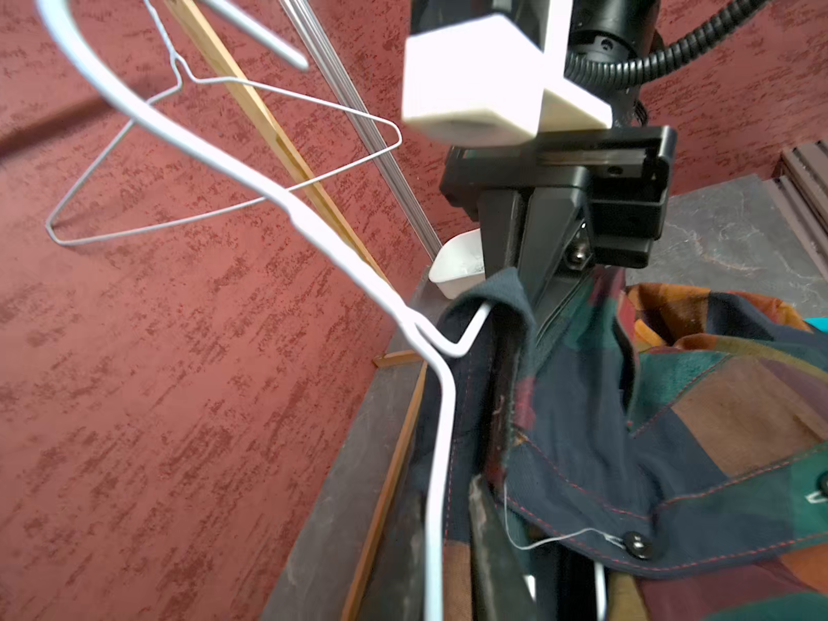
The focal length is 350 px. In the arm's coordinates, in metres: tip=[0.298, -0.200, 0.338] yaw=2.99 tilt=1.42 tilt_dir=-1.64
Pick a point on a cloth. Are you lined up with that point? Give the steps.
Cloth: pixel (668, 419)
Where the gripper would land, going straight down: (449, 505)
Gap right in the picture ≈ 0.075 m
Gap up in the picture ≈ 0.068 m
Picture right, in the arm's axes = (cos(yaw), sin(yaw)) = (cos(2.99), sin(2.99)) = (-0.989, 0.151)
Picture up, in the arm's axes = (-sin(yaw), cos(yaw)) = (-0.151, -0.989)
Move = gap right × picture right + gap up × picture up = 0.075 × (-0.989, 0.151) + 0.068 × (-0.151, -0.989) = (-0.084, -0.056) m
New position = tip + move = (0.298, -0.200) + (-0.084, -0.056) = (0.214, -0.256) m
Length of the move = √((-0.084)² + (-0.056)²) = 0.101 m
Lined up (within 0.02 m)? 0.101 ≥ 0.02, so no
